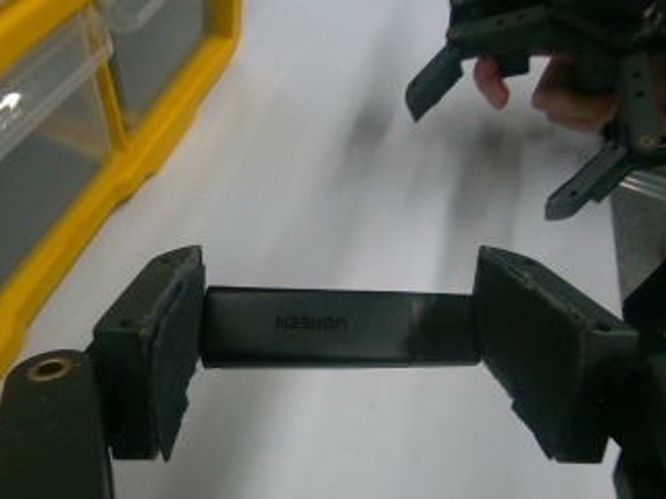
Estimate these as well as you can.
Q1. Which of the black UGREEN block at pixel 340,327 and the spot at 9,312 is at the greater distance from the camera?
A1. The spot at 9,312.

